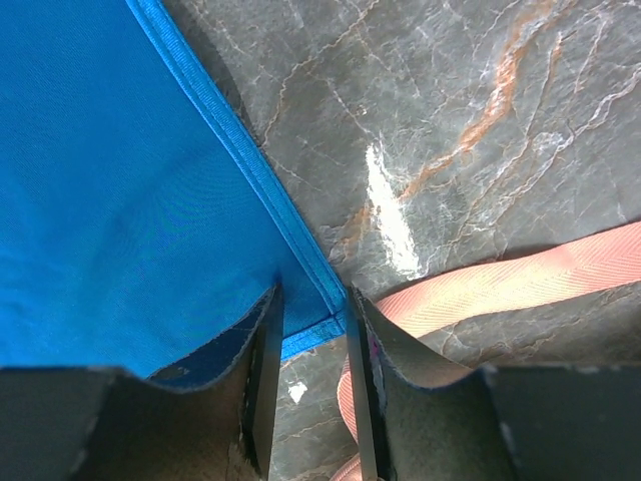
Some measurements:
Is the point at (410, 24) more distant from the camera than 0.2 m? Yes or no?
No
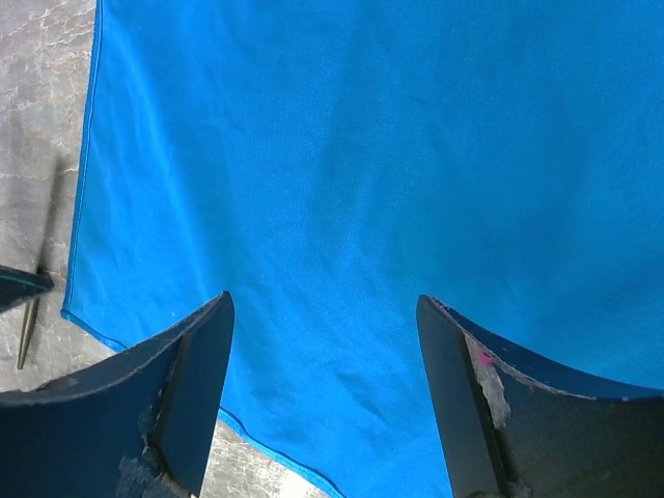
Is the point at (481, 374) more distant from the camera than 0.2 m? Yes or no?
No
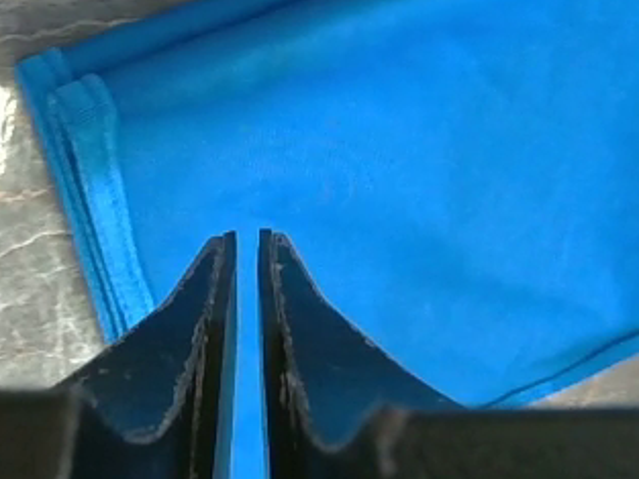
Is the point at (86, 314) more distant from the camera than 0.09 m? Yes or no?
Yes
